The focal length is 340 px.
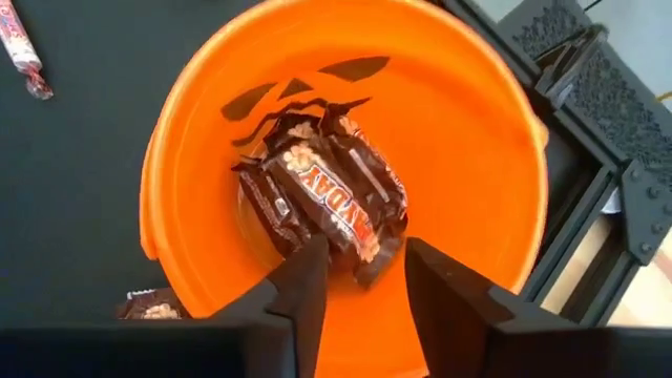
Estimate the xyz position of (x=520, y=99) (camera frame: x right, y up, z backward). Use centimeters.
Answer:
(7.3, 3.7, -13.6)

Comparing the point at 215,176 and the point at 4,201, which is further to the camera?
the point at 4,201

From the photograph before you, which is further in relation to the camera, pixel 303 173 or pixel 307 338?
pixel 303 173

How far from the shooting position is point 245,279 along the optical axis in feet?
0.537

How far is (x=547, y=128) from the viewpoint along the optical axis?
0.873ft

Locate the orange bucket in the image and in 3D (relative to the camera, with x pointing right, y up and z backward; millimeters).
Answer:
(168, 137), at (-55, 18, -109)

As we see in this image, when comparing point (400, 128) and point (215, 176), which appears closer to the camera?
point (215, 176)

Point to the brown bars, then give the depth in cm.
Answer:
[319, 194], 18.3 cm

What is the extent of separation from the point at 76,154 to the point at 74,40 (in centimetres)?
7.2

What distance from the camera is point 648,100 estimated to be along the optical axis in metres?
0.641

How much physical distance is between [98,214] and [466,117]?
0.215 meters

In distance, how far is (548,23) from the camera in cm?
61.9

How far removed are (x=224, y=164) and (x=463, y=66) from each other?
0.125 metres

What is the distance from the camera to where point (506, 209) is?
14.5cm

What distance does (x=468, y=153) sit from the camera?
16.4cm

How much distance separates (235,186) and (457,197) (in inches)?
4.83

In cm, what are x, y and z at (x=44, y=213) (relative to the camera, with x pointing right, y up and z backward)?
(-17.2, -1.3, -19.8)

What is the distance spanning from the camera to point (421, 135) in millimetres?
187

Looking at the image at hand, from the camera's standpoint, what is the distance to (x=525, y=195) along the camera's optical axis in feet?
0.460
